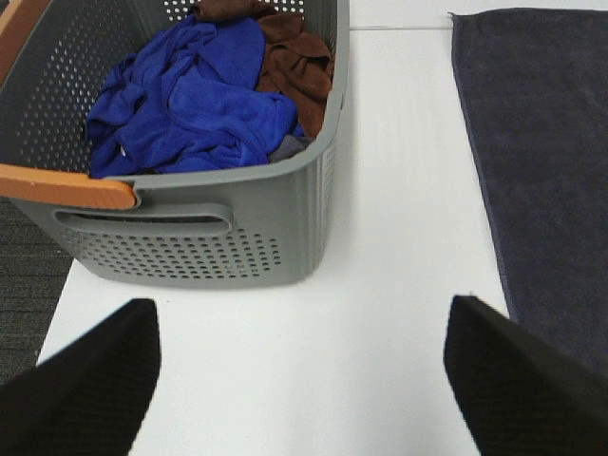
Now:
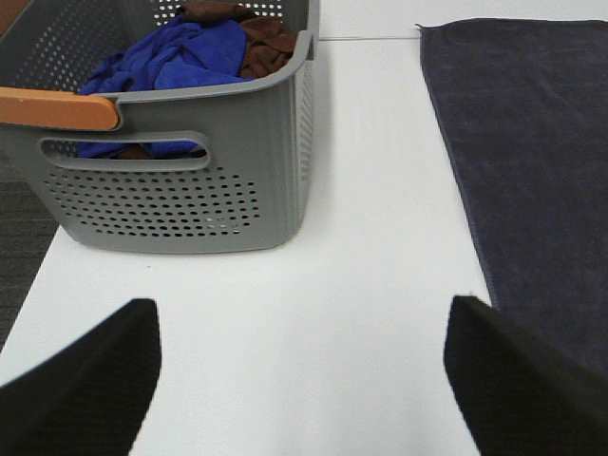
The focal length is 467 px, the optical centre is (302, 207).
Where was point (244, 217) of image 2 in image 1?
[265, 263]
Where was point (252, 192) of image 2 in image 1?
[273, 246]
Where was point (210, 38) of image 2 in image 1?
[226, 42]
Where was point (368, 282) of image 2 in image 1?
[390, 326]
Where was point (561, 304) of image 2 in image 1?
[589, 357]
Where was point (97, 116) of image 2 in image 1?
[113, 198]
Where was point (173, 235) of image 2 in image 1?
[192, 277]
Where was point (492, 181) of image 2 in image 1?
[523, 210]
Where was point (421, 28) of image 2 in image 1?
[453, 17]
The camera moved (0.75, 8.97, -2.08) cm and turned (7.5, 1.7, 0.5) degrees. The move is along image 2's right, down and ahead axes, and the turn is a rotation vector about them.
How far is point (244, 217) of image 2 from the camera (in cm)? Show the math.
Same point in image 1: (265, 263)
Lens distortion: small
Without the rotation = (265, 263) rotated by (-7.5, -1.7, -0.5) degrees = (251, 327)
Parallax in y = 327 - 217 = 110 px
Pixels from centre = 327 - 207 = 120 px
Depth = (focal length * move down - pixels from centre * move ahead) / parallax = (467 * 8.97 - 120 * (-2.08)) / 110 = (4188.99 - (-249.6)) / 110 = 4438.59 / 110 = 40.4 cm
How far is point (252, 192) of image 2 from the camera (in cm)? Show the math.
Same point in image 1: (273, 246)
Lens distortion: small
Without the rotation = (273, 246) rotated by (-7.5, -1.7, -0.5) degrees = (259, 309)
Parallax in y = 309 - 192 = 117 px
Pixels from centre = 309 - 207 = 102 px
Depth = (focal length * move down - pixels from centre * move ahead) / parallax = (467 * 8.97 - 102 * (-2.08)) / 117 = (4188.99 - (-212.16)) / 117 = 4401.15 / 117 = 37.6 cm
